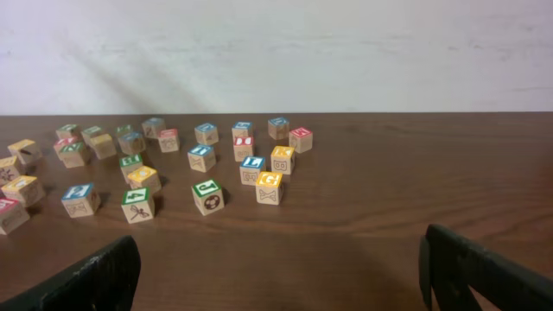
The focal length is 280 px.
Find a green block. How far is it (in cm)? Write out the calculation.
Location: (204, 188)
Edge pixels: (195, 192), (218, 183)
Size in pixels = sqrt((218 - 195)^2 + (192 - 183)^2) = 25 px
Actual size ≈ 2.9 cm
Distance = focal length * actual size / size in pixels = 280 * 2.9 / 25 = 32.5 cm
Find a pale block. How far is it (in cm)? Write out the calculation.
Location: (81, 198)
Edge pixels: (78, 186), (83, 216)
Size in pixels = sqrt((83 - 78)^2 + (216 - 186)^2) = 30 px
Actual size ≈ 3.9 cm
Distance = focal length * actual size / size in pixels = 280 * 3.9 / 30 = 36.4 cm
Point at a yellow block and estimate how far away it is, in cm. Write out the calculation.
Location: (270, 178)
Edge pixels: (258, 178), (281, 180)
Size in pixels = sqrt((281 - 258)^2 + (180 - 178)^2) = 23 px
Actual size ≈ 3.0 cm
Distance = focal length * actual size / size in pixels = 280 * 3.0 / 23 = 36.5 cm
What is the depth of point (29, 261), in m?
0.302
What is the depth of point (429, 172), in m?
0.407
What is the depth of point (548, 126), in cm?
51.2
